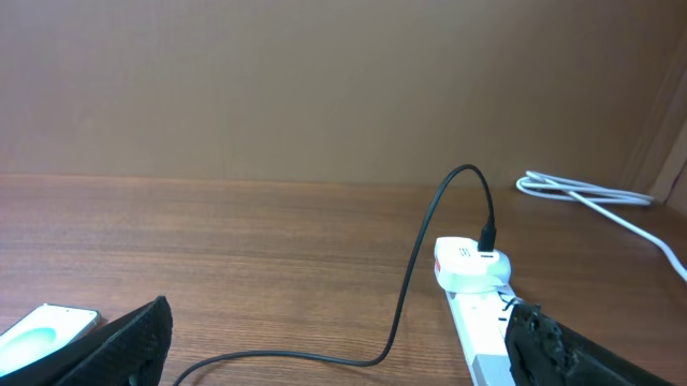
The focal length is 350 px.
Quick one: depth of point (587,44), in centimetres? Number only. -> 54.1
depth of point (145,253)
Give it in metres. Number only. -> 0.435
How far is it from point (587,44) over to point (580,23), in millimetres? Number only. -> 37
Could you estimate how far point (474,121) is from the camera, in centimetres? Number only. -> 59.7
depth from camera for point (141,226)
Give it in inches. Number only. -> 19.3
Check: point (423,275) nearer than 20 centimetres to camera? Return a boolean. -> false
